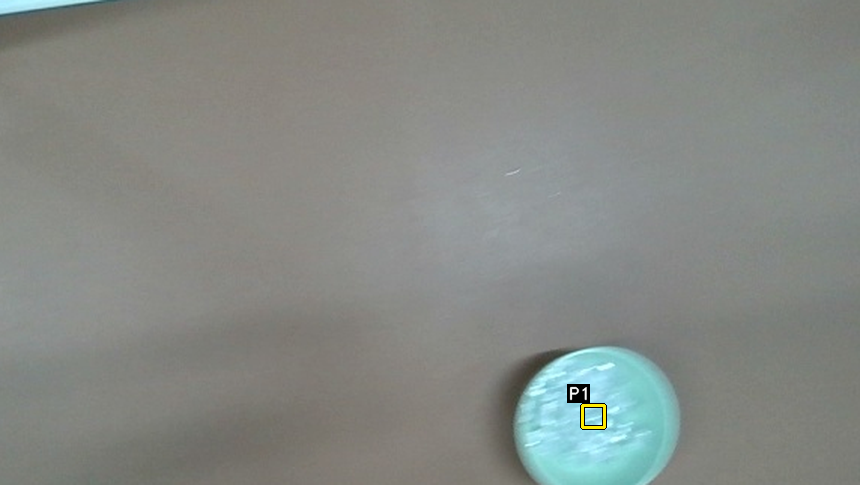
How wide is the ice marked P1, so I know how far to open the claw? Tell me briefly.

Around 0.095 m, I'd say.

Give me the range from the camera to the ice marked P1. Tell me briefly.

Roughly 0.528 m.

